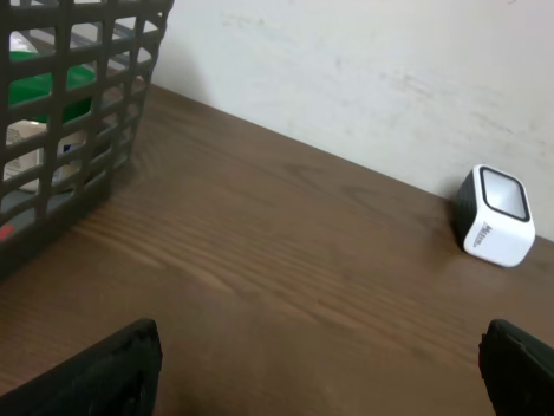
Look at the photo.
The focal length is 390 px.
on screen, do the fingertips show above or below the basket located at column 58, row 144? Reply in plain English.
The fingertips appear below the basket located at column 58, row 144 in the photo.
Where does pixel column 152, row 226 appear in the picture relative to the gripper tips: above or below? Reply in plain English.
In the picture, pixel column 152, row 226 is above the gripper tips.
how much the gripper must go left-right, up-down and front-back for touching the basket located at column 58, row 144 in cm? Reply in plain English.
Head 16 centimeters left, 0 centimeters up and 15 centimeters forward.
